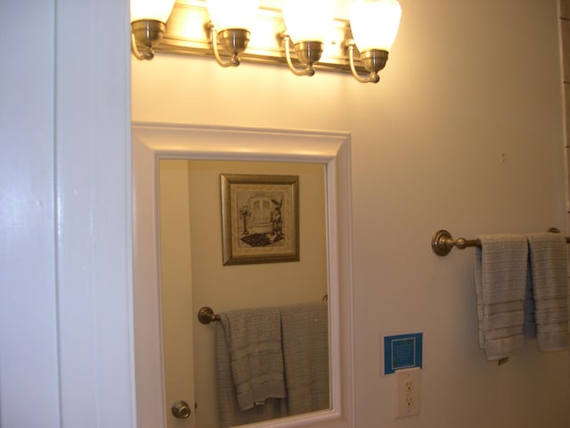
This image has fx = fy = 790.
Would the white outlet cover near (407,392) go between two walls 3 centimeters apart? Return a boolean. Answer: false
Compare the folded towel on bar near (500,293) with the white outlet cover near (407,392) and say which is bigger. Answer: Between the folded towel on bar near (500,293) and the white outlet cover near (407,392), the physically larger object is the folded towel on bar.
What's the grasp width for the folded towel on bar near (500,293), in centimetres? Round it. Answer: A grasp on the folded towel on bar near (500,293) requires a jaw opening of about 12 centimeters.
